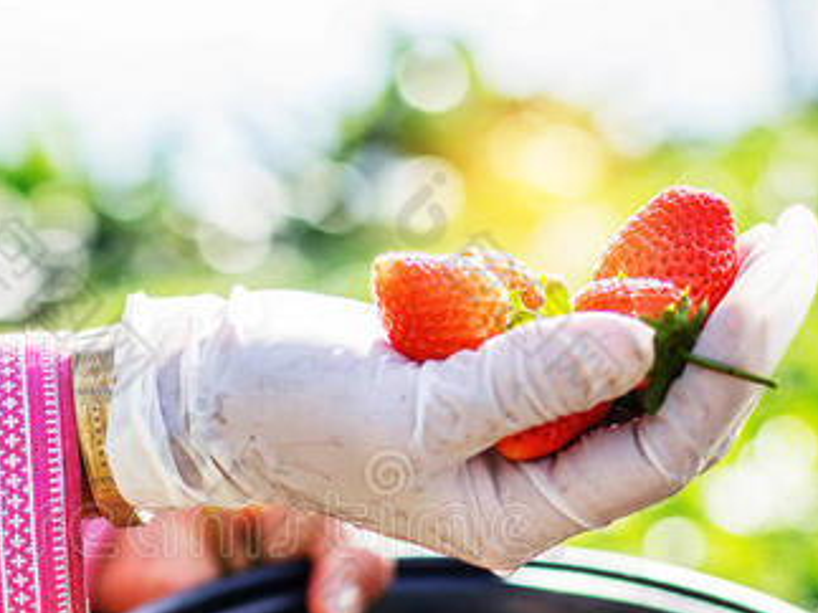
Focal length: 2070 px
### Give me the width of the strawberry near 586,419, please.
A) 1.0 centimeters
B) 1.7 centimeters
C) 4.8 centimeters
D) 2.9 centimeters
D

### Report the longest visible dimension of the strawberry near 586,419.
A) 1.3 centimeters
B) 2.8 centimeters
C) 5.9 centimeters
C

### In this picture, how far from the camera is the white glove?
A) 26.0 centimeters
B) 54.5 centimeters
B

